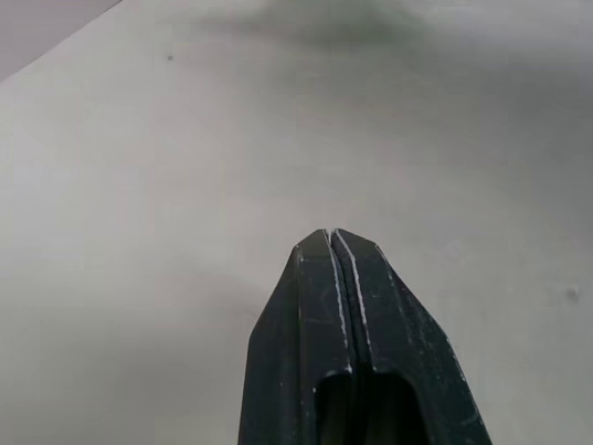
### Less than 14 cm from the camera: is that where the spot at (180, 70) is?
no

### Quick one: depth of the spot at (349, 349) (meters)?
Roughly 0.062 m from the viewpoint.

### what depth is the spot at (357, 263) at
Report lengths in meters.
It's about 0.074 m away.

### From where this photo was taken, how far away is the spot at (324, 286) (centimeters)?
The spot at (324, 286) sits about 7.0 cm away.

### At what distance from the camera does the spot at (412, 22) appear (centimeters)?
The spot at (412, 22) sits about 26.7 cm away.

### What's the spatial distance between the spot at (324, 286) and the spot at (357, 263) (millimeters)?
Approximately 8 mm.

